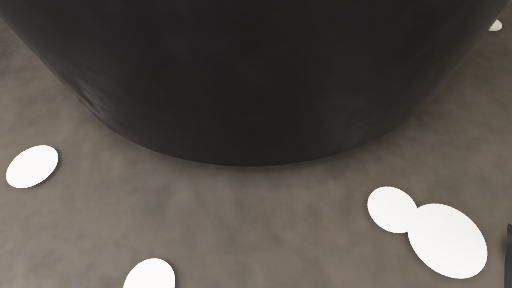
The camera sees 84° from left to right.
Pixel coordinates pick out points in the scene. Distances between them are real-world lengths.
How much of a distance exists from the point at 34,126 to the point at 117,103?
0.307 metres

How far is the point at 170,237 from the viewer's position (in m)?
0.422

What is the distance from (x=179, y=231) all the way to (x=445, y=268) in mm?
373

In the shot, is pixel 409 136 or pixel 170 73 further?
pixel 409 136

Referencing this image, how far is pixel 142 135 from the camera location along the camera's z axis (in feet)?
1.433

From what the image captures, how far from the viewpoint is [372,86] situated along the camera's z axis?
1.070ft

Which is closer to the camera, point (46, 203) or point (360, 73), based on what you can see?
point (360, 73)

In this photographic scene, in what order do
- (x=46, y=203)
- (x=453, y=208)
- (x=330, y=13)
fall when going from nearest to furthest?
(x=330, y=13)
(x=453, y=208)
(x=46, y=203)

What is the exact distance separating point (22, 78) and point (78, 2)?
54.0 centimetres

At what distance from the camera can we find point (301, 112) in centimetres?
34.0

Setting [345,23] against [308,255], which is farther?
[308,255]

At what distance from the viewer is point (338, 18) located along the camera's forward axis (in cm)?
23.4

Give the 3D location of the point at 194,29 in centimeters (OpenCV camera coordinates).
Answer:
(-5.1, -9.5, 23.7)

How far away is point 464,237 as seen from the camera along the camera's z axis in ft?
1.316

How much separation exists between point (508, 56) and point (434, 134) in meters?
0.296

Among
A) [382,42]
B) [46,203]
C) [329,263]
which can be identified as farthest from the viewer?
[46,203]

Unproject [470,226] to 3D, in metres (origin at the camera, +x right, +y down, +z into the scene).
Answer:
(0.309, 0.119, 0.409)

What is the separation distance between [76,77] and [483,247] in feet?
1.929

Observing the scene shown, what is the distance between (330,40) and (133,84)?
0.215 metres

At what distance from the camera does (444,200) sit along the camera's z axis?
17.20 inches

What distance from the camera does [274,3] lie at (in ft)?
0.709

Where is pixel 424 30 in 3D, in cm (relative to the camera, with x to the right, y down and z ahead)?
(16.3, -11.0, 27.4)

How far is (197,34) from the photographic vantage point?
0.790ft
